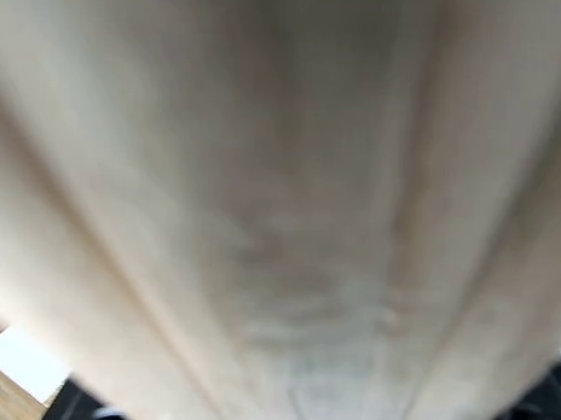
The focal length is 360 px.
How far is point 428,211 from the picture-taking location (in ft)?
0.127

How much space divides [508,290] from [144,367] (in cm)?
4.7

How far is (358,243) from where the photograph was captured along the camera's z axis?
0.041 meters

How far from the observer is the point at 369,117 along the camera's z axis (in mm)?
37

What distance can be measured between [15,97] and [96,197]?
0.043ft

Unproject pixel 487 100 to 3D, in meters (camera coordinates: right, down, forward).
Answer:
(0.021, -0.011, 0.036)

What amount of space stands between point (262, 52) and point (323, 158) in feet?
0.039

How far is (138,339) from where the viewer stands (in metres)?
0.048

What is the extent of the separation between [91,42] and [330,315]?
39 millimetres

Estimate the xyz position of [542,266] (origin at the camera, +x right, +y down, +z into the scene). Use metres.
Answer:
(0.031, 0.007, 0.041)

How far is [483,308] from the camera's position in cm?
4.3

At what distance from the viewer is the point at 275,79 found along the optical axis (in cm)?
3.7

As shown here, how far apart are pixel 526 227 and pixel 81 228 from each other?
5.0 centimetres

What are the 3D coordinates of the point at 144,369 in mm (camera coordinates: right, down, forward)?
(-18, 21, 49)

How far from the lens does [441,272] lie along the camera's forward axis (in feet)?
0.135

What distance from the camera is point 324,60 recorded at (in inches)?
1.41

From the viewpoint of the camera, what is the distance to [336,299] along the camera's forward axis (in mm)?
44

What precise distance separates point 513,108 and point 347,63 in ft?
0.057
